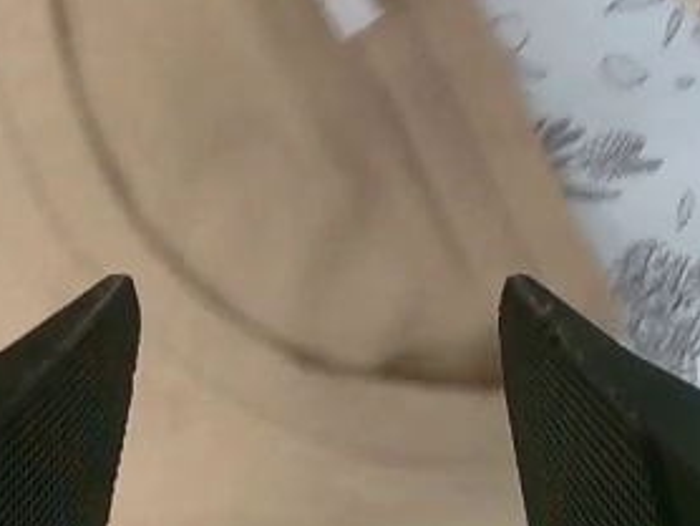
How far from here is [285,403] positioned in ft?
0.768

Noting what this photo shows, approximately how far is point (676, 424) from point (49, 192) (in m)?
0.166

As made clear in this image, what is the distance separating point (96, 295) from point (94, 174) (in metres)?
0.092

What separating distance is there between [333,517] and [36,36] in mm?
132

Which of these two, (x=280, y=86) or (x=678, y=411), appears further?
(x=280, y=86)

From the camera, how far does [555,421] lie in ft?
0.383

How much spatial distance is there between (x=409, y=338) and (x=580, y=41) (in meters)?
0.075

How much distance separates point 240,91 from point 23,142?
5.2cm

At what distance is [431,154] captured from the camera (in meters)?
0.206

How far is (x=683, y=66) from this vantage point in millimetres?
193

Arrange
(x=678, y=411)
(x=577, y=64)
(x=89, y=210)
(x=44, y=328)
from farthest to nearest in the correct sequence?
(x=89, y=210), (x=577, y=64), (x=44, y=328), (x=678, y=411)

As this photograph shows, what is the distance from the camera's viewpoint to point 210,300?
0.227 metres

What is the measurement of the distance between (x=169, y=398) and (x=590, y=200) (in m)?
0.108

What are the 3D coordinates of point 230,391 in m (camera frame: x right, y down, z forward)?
(-0.028, 0.030, 0.235)

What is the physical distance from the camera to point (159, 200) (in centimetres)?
21.9

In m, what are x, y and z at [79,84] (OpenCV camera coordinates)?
(-0.059, -0.039, 0.212)

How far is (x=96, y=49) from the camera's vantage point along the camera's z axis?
0.684 feet

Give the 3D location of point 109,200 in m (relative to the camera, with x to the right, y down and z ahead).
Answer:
(-0.054, -0.014, 0.221)

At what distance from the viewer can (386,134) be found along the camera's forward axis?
8.12 inches

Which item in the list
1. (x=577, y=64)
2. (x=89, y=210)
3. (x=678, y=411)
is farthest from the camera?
(x=89, y=210)

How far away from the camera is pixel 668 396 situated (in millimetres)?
99

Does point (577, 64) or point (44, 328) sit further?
point (577, 64)
